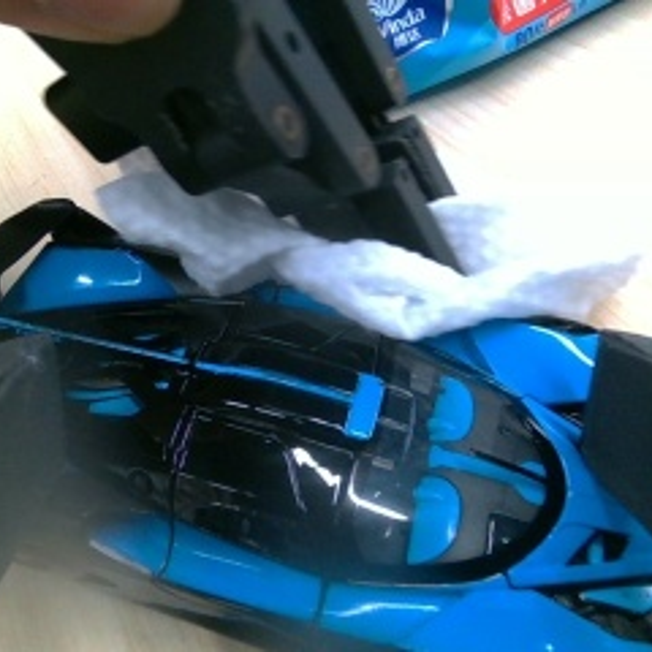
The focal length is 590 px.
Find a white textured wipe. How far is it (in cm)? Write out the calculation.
Location: (533, 278)
Endpoints: (130, 241), (617, 285)
Span in the image = sqrt((617 - 130)^2 + (285 - 241)^2) = 489 px
Physical span: about 9.7 cm
Distance = focal length * physical span / span in the image = 590 * 9.7 / 489 = 11.7 cm
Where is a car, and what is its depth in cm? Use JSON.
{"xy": [330, 487], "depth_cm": 8.8}
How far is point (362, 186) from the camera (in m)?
0.10
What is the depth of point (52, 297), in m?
0.11
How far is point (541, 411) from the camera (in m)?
0.10
